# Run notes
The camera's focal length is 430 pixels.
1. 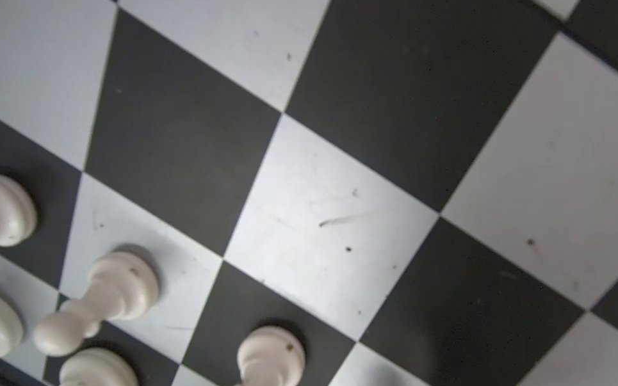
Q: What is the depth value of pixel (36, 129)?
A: 0.108 m
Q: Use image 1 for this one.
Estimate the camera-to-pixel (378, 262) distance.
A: 0.090 m
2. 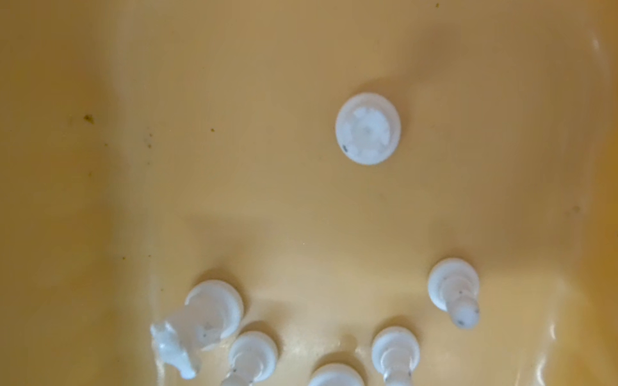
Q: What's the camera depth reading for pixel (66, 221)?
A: 0.123 m
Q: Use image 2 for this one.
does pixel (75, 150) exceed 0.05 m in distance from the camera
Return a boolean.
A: True
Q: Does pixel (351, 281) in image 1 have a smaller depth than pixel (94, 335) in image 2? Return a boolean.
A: True
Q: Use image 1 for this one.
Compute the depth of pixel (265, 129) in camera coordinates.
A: 0.089 m
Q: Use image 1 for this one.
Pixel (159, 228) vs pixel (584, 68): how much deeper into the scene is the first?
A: 0.039 m
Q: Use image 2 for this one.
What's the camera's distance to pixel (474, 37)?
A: 0.115 m
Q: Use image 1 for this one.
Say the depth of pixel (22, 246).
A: 0.122 m
